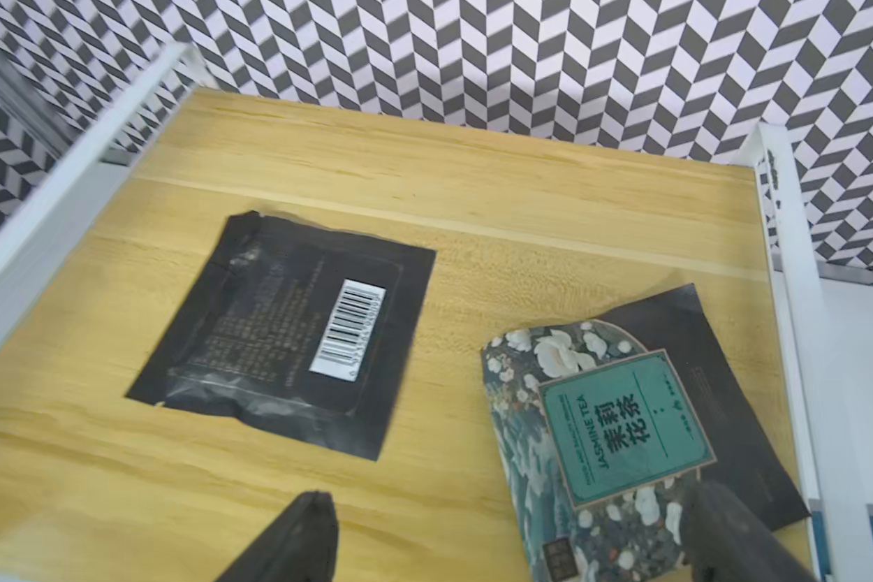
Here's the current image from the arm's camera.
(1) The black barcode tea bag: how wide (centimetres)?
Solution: 9.0 centimetres
